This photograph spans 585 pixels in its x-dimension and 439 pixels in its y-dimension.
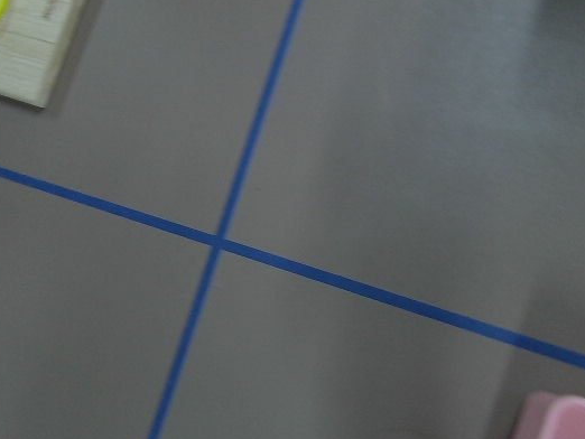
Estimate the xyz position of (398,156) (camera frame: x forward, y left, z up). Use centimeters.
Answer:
(44.1, -9.0, 5.4)

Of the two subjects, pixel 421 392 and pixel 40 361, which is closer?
pixel 421 392

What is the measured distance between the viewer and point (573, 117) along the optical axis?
41.4cm

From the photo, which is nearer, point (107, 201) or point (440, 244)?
point (440, 244)

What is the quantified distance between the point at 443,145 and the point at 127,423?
1.209 feet

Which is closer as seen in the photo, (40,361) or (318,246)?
(318,246)

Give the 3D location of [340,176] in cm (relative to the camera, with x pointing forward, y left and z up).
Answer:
(45.0, -4.1, 3.7)

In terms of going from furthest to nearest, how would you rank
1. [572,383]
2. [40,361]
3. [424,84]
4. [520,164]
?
1. [40,361]
2. [424,84]
3. [520,164]
4. [572,383]

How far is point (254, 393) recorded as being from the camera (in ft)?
1.43

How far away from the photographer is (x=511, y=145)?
42.1 cm

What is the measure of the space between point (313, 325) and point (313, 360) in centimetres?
2.9

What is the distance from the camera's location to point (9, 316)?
1.657ft

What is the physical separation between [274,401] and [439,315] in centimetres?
15.5

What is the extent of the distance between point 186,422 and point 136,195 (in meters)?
0.21

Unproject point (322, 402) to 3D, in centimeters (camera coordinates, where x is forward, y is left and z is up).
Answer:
(42.3, -2.4, -15.1)

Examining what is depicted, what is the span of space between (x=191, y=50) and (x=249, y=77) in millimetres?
68

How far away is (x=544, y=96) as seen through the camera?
1.383 feet

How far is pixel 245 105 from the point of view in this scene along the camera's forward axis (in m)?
0.48

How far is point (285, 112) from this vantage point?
47.2 cm

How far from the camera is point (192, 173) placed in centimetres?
48.4

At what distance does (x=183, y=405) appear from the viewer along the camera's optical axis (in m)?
0.45

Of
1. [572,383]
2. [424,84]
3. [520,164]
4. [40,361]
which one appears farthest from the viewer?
[40,361]

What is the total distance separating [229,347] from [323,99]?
0.770 feet
